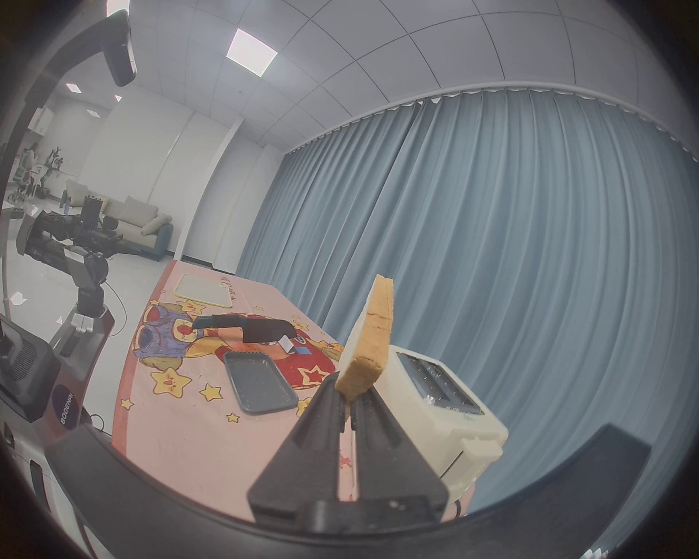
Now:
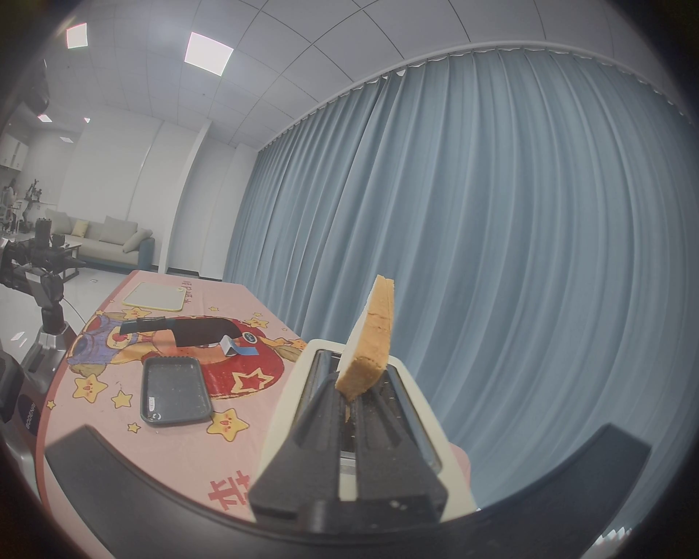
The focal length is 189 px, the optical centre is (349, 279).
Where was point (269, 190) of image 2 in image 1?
[295, 193]
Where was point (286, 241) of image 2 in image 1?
[310, 245]
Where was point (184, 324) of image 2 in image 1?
[251, 323]
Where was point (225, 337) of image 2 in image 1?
[285, 337]
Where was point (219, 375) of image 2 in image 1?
[288, 369]
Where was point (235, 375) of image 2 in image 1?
[300, 370]
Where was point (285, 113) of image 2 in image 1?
[317, 120]
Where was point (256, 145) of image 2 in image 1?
[284, 146]
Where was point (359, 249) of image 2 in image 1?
[384, 264]
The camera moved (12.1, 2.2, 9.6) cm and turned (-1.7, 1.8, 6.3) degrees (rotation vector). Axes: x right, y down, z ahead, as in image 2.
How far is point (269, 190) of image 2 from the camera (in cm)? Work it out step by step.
Match in image 1: (295, 193)
Lens distortion: too large to triangulate
Depth ≈ 233.0 cm
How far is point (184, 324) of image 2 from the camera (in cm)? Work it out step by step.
Match in image 1: (251, 323)
Lens distortion: too large to triangulate
Depth ≈ 31.7 cm
